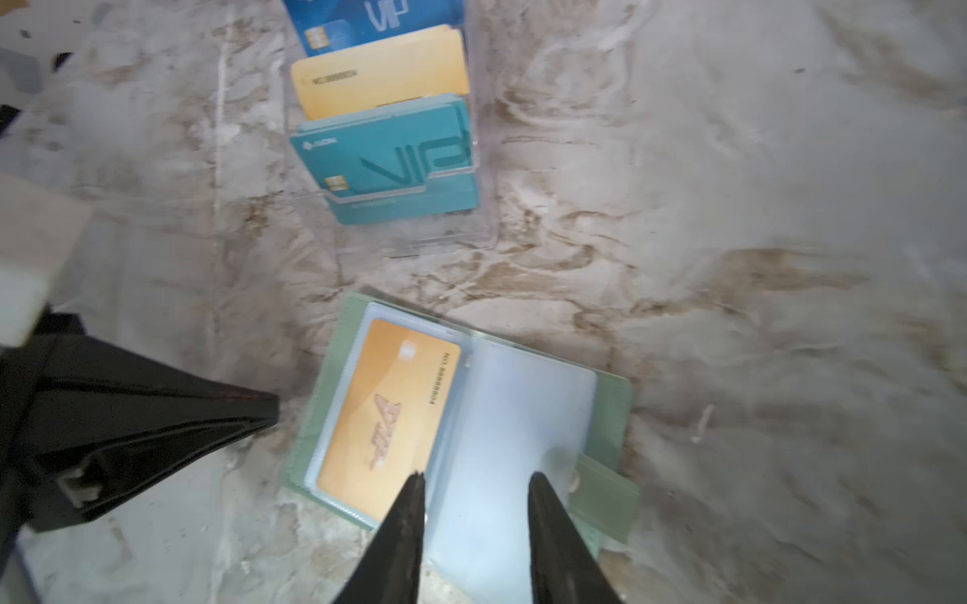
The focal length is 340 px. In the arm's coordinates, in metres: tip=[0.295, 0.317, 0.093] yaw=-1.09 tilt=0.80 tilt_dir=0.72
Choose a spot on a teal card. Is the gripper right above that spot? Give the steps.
Teal card: pixel (392, 156)
Going straight down, the gripper lands at: (505, 460)
Offset right in the picture ≈ -0.049 m
Offset up in the picture ≈ 0.136 m
Picture right, in the arm's axes = (cos(yaw), sin(yaw)) = (cos(-1.09), sin(-1.09)) = (0.462, -0.887)
Picture up, in the arm's axes = (-sin(yaw), cos(yaw)) = (0.887, 0.462)
Move = offset right × picture right + offset up × picture up = -0.049 × (0.462, -0.887) + 0.136 × (0.887, 0.462) = (0.098, 0.106) m
Goal = tip + move = (0.295, 0.317) + (0.098, 0.106) = (0.393, 0.423) m
Length of the move = √(0.098² + 0.106²) = 0.144 m
Lined up (within 0.02 m)? 0.144 ≥ 0.02, so no
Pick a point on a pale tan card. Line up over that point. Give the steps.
Pale tan card: pixel (382, 73)
Going straight down, the gripper lands at: (505, 460)
Offset right in the picture ≈ -0.047 m
Offset up in the picture ≈ 0.168 m
Picture right, in the arm's axes = (cos(yaw), sin(yaw)) = (cos(-1.09), sin(-1.09)) = (0.462, -0.887)
Picture up, in the arm's axes = (-sin(yaw), cos(yaw)) = (0.887, 0.462)
Move = offset right × picture right + offset up × picture up = -0.047 × (0.462, -0.887) + 0.168 × (0.887, 0.462) = (0.127, 0.119) m
Goal = tip + move = (0.295, 0.317) + (0.127, 0.119) = (0.422, 0.436) m
Length of the move = √(0.127² + 0.119²) = 0.174 m
Lined up to begin with (within 0.02 m)? 0.174 ≥ 0.02, so no
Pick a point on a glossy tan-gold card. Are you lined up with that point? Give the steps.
Glossy tan-gold card: pixel (382, 418)
Going straight down, the gripper lands at: (505, 460)
Offset right in the picture ≈ -0.062 m
Offset up in the picture ≈ 0.018 m
Picture right, in the arm's axes = (cos(yaw), sin(yaw)) = (cos(-1.09), sin(-1.09)) = (0.462, -0.887)
Picture up, in the arm's axes = (-sin(yaw), cos(yaw)) = (0.887, 0.462)
Move = offset right × picture right + offset up × picture up = -0.062 × (0.462, -0.887) + 0.018 × (0.887, 0.462) = (-0.013, 0.063) m
Goal = tip + move = (0.295, 0.317) + (-0.013, 0.063) = (0.282, 0.380) m
Length of the move = √((-0.013)² + 0.063²) = 0.064 m
Lined up (within 0.02 m)? 0.064 ≥ 0.02, so no
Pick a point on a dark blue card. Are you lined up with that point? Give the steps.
Dark blue card: pixel (360, 20)
Going straight down, the gripper lands at: (505, 460)
Offset right in the picture ≈ -0.061 m
Offset up in the picture ≈ 0.201 m
Picture right, in the arm's axes = (cos(yaw), sin(yaw)) = (cos(-1.09), sin(-1.09)) = (0.462, -0.887)
Picture up, in the arm's axes = (-sin(yaw), cos(yaw)) = (0.887, 0.462)
Move = offset right × picture right + offset up × picture up = -0.061 × (0.462, -0.887) + 0.201 × (0.887, 0.462) = (0.150, 0.147) m
Goal = tip + move = (0.295, 0.317) + (0.150, 0.147) = (0.445, 0.464) m
Length of the move = √(0.150² + 0.147²) = 0.210 m
Lined up (within 0.02 m)? 0.210 ≥ 0.02, so no
